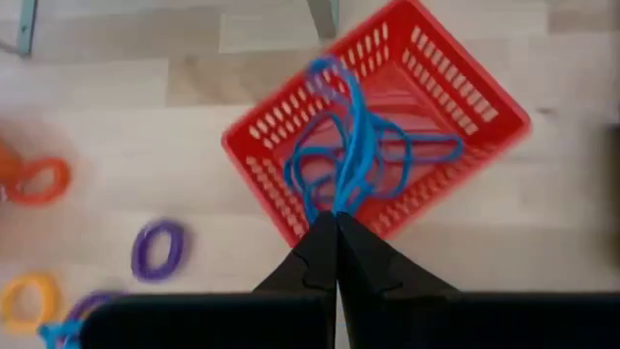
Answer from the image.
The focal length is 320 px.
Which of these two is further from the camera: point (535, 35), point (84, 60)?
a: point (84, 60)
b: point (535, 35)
a
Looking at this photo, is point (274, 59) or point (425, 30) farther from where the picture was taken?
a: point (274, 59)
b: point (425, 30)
a
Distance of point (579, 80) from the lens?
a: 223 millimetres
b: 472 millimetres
a
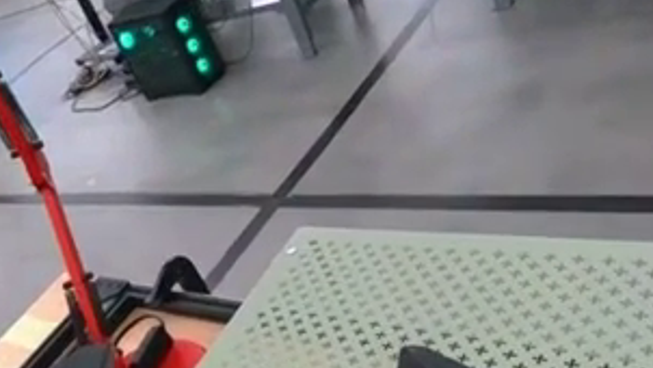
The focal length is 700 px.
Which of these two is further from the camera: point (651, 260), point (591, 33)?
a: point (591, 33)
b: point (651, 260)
a
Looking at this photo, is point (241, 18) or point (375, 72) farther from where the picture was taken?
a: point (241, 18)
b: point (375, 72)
a
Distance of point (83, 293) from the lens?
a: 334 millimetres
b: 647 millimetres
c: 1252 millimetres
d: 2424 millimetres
b
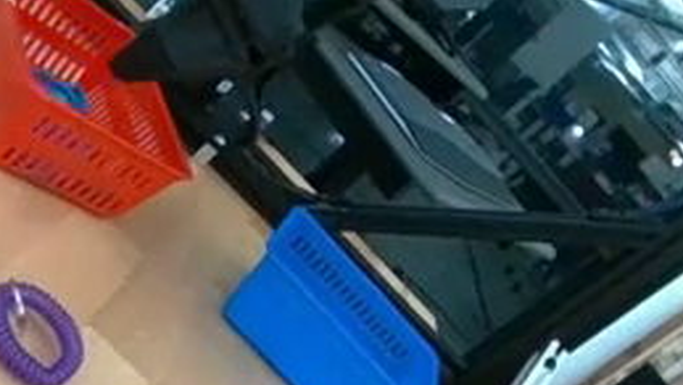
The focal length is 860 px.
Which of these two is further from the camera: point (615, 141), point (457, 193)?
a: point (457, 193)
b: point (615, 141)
b
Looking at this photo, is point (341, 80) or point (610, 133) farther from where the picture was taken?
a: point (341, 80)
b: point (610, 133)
b
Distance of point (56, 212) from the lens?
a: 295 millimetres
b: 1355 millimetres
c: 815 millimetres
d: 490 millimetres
d
